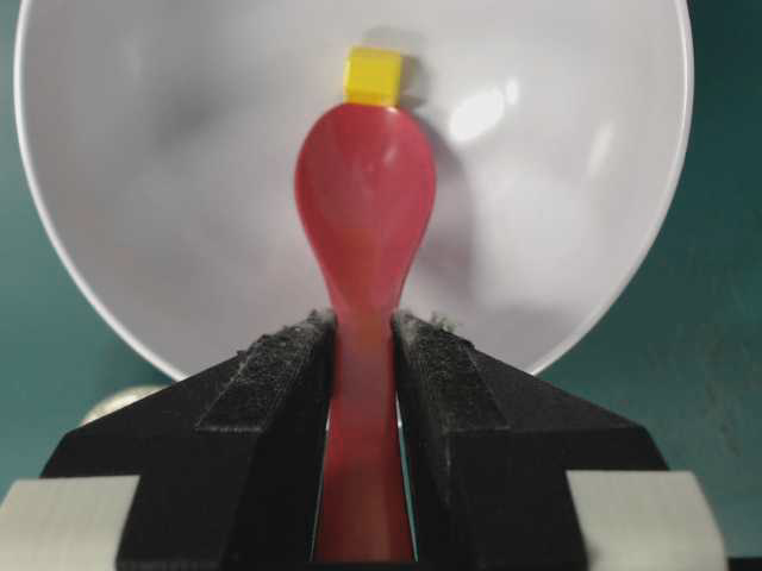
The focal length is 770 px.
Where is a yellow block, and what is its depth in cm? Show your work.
Position in the image: (373, 74)
Edges: (344, 73), (400, 79)
Size in pixels = sqrt((400 - 344)^2 + (79 - 73)^2) = 56 px
Physical size: about 1.5 cm
Distance from the camera = focal length * physical size / size in pixels = 770 * 1.5 / 56 = 20.6 cm
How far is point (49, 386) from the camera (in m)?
0.27
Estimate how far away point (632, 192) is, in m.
0.18
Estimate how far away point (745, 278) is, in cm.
23.4
